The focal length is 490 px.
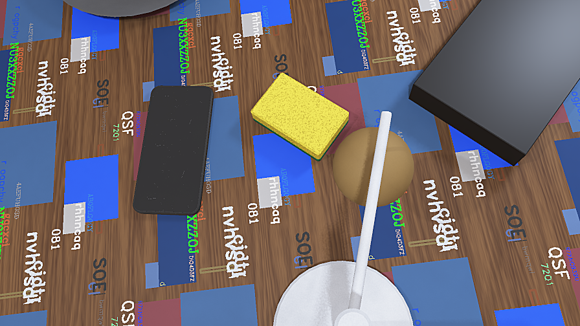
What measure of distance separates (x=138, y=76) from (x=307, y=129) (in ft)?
0.77

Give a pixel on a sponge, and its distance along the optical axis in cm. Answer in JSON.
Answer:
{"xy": [300, 116], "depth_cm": 55.8}

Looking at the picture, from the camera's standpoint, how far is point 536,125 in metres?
0.52

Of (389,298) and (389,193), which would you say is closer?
(389,193)

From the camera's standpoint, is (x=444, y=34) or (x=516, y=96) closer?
(x=516, y=96)

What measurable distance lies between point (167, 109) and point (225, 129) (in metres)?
0.07

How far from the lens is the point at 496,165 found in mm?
547

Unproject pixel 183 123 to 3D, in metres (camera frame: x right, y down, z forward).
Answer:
(-0.127, -0.047, 0.585)

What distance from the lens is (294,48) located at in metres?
0.62

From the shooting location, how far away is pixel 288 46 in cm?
61.9

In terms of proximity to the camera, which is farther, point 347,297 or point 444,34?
point 444,34

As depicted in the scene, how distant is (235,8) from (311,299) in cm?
38.3

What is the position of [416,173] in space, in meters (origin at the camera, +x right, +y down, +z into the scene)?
(0.142, 0.011, 0.551)

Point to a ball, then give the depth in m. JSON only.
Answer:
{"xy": [360, 163], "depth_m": 0.378}

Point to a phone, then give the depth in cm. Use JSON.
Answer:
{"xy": [174, 151], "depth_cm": 57.4}

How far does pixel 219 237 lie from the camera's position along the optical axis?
1.786 ft

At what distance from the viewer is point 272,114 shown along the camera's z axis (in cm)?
56.2

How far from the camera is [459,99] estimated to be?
1.758ft

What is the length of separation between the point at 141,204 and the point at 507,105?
418 mm

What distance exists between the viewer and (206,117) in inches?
23.05
